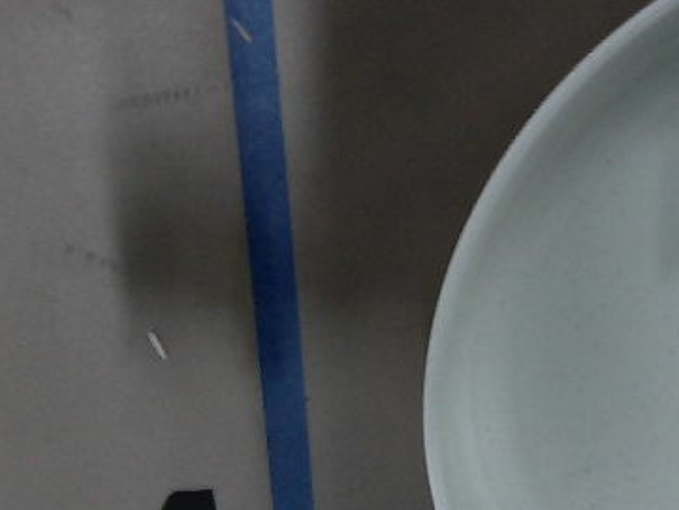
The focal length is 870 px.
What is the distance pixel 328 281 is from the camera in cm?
20.4

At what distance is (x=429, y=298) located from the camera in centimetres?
20.7

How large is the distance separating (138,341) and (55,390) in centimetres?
2.3

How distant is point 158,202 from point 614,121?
0.342 ft

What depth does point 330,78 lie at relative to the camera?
0.189 metres

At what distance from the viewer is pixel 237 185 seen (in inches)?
7.74

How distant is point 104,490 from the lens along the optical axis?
0.218 m

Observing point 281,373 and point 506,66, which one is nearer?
point 506,66

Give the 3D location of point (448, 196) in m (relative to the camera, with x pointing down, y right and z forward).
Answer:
(-0.013, 0.025, 0.199)

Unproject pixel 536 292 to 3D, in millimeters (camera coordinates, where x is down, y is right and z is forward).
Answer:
(9, 47, 205)

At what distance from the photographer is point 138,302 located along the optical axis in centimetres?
20.4

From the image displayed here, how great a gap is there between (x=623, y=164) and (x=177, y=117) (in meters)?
0.101

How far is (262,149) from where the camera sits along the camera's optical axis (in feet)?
0.637

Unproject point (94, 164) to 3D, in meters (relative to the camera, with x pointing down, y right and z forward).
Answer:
(-0.020, -0.053, 0.194)

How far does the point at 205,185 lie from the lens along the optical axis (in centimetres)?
19.6

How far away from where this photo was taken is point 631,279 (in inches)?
8.02

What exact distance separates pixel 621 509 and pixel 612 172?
0.088m

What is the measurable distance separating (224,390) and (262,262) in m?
0.034

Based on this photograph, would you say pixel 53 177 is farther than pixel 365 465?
No

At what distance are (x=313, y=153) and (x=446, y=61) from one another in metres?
0.036

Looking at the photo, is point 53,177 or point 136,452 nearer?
point 53,177
